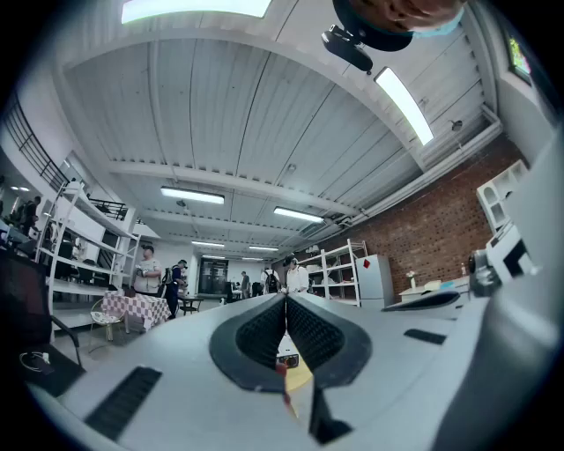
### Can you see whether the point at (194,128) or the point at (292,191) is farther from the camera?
the point at (292,191)

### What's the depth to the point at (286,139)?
1.6 m

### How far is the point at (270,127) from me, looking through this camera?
1.4 m

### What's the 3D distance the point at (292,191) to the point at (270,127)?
1.3 m

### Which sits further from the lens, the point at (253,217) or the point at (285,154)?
the point at (253,217)

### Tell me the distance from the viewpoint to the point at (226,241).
5.0 m

